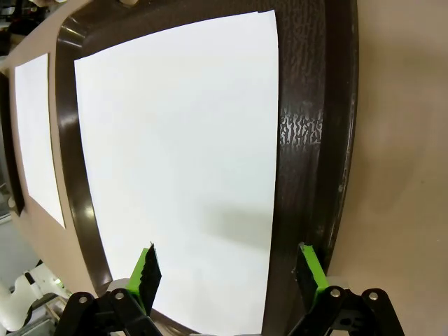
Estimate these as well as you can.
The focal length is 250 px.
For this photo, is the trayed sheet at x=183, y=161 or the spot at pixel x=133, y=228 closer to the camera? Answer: The trayed sheet at x=183, y=161
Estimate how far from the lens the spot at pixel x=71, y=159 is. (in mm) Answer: About 259 millimeters
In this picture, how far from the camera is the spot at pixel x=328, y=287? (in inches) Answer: About 3.6 inches
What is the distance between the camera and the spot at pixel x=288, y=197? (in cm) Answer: About 15.9 centimeters
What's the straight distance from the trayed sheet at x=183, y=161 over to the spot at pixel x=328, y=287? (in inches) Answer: About 5.6 inches
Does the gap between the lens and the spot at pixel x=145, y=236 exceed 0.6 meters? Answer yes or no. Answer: No
